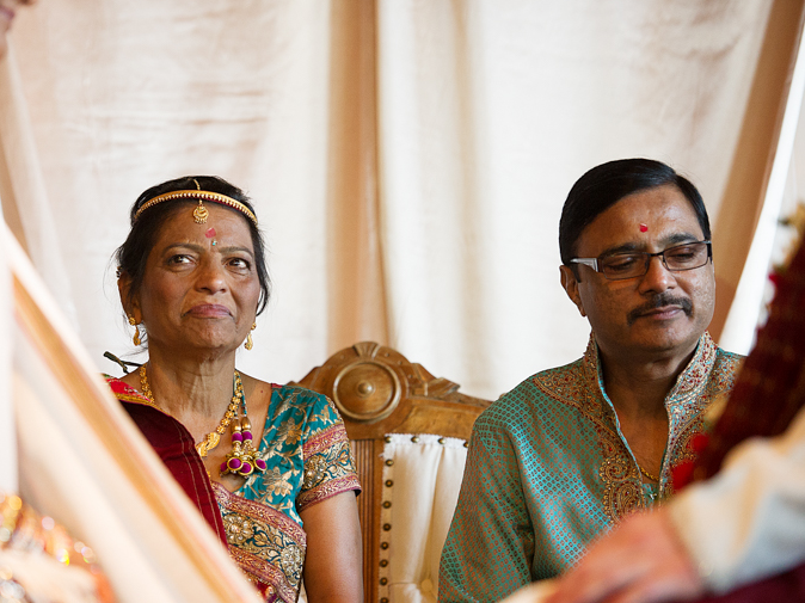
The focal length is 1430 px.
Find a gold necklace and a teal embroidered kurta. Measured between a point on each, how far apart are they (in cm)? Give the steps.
Gold necklace: pixel (222, 424), depth ≈ 178.7 cm
Teal embroidered kurta: pixel (557, 479), depth ≈ 162.5 cm
Gap across the image ≈ 39.1 cm
Depth gap = 178.7 - 162.5 = 16.2 cm
Total distance = sqrt(gap across the image^2 + depth gap^2) = sqrt(39.1^2 + 16.2^2) = 42.3 cm
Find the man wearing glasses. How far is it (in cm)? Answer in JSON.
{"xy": [598, 395], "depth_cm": 166.8}
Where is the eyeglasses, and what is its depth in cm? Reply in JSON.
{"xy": [645, 259], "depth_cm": 163.0}
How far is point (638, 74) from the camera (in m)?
2.124
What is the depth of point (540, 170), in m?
2.174
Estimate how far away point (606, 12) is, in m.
2.130
